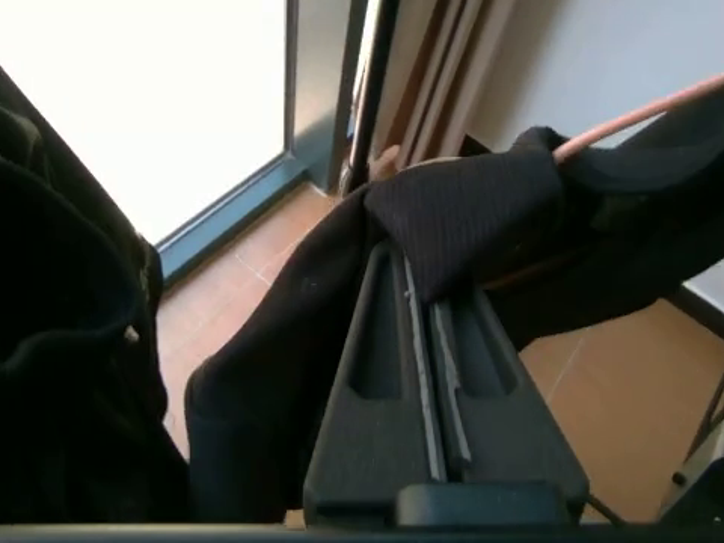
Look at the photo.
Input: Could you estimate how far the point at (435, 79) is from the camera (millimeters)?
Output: 1265
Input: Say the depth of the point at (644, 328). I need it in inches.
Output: 56
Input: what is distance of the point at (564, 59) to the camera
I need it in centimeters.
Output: 121
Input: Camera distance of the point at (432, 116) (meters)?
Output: 1.38
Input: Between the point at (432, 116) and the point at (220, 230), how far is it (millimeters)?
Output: 688
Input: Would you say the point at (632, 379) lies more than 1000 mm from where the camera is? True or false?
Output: true
